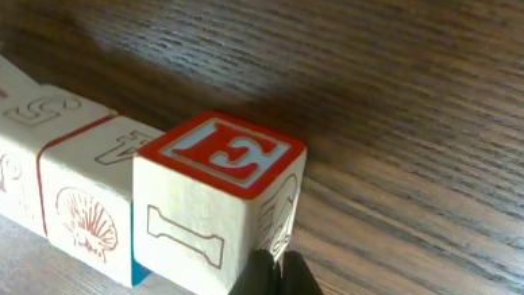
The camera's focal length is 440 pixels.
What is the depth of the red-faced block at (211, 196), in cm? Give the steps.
Actual size ~ 4.2 cm
Edges: (182, 286), (238, 119)
Apparent size = sqrt((238 - 182)**2 + (286 - 119)**2) = 176 px
Distance = focal length * actual size / apparent size = 440 * 4.2 / 176 = 10.5 cm
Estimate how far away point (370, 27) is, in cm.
9.5
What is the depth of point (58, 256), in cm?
18.0
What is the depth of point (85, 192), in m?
0.107
